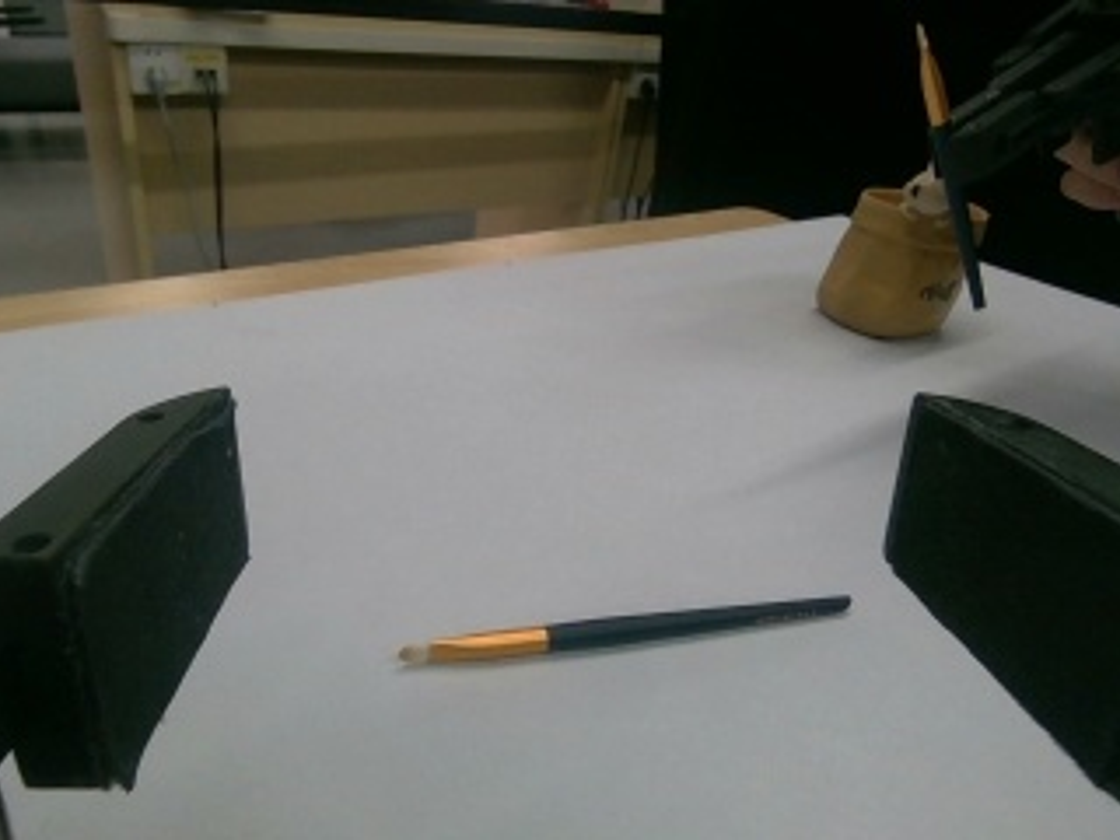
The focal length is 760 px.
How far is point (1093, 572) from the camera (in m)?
0.07
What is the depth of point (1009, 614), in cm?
8.3
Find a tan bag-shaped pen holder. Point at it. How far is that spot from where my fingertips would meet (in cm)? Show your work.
Where the fingertips would meet: at (557, 432), depth ≈ 11.2 cm
Tan bag-shaped pen holder: at (894, 274), depth ≈ 45.2 cm
Ahead = object depth - fingertip depth = 45.2 - 11.2 = 34.0 cm
Right of the fingertips ≈ 23.2 cm
Down from the fingertips ≈ -8.9 cm
Distance = sqrt(ahead^2 + right^2 + down^2) = sqrt(34.0^2 + 23.2^2 + (-8.9)^2) = 42.1 cm
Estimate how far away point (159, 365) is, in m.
0.36
